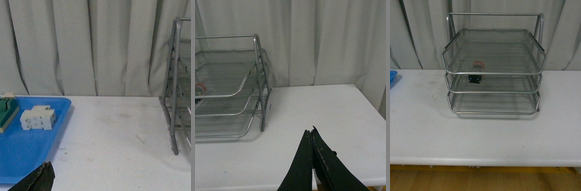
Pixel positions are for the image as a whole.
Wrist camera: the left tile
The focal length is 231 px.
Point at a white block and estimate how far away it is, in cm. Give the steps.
Pixel: (38, 119)
Edges: (20, 117), (56, 117)
Size in the image = 56 − 20 = 36 px
Physical size ≈ 8.5 cm
Depth = focal length × physical size / size in the image = 231 × 8.5 / 36 = 54.5 cm
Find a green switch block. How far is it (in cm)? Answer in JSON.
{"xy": [1, 113], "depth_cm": 59.0}
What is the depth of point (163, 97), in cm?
71.0
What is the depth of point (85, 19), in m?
0.598
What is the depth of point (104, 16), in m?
0.595
